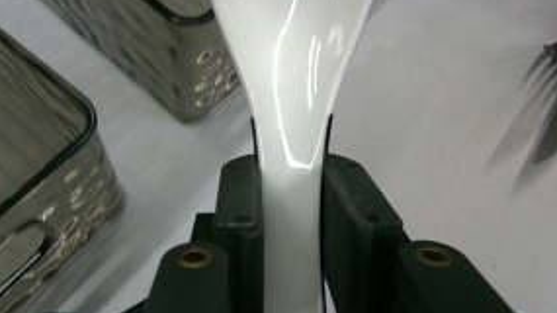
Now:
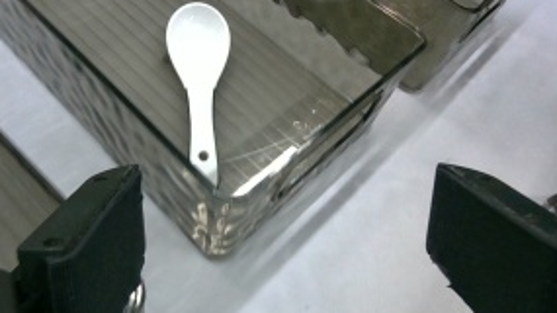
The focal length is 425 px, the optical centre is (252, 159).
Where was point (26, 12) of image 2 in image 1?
out of view
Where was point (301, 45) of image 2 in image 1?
out of view
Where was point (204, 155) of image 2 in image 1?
hidden
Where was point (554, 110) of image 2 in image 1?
out of view
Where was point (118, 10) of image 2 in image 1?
out of view
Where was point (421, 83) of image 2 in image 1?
out of view
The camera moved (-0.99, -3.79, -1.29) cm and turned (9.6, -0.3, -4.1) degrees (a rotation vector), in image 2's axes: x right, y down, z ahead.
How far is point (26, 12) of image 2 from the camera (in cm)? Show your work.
Match in image 1: out of view, so can't triangulate
Estimated depth ≈ 20.9 cm
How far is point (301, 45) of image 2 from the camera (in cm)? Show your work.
Match in image 1: out of view, so can't triangulate
Estimated depth ≈ 30.0 cm
